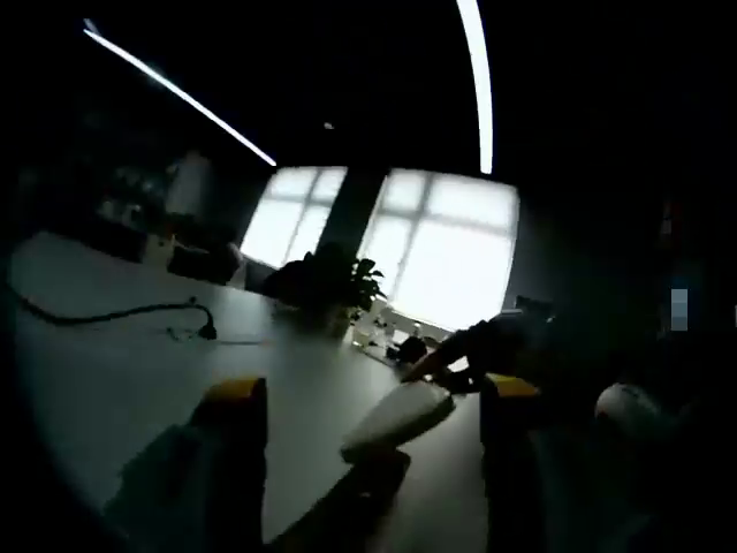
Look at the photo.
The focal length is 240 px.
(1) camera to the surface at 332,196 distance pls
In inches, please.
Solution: The surface at 332,196 sits about 127.3 inches away.
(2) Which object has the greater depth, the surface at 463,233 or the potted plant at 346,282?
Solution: It would be the surface at 463,233.
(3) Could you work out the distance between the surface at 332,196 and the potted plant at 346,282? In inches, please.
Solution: That's roughly 99.3 inches.
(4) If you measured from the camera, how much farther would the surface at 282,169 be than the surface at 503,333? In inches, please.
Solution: Around 139.3 inches deeper.
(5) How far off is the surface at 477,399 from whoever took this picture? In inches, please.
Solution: It's roughly 23.8 inches from the lens.
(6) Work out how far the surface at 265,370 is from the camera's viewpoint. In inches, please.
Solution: Its depth is about 14.7 inches.
